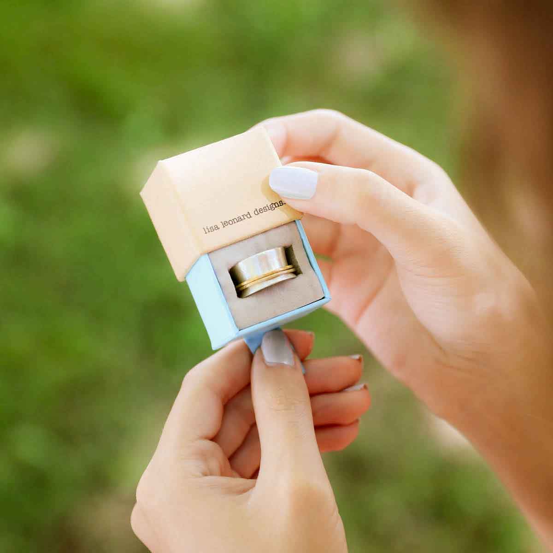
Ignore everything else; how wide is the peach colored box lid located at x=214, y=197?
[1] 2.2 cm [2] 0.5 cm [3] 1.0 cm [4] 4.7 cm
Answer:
[4]
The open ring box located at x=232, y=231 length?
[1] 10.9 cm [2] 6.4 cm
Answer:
[2]
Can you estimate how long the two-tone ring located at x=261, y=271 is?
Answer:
1.9 cm
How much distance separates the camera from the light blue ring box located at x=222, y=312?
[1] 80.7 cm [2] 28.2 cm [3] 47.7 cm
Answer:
[2]
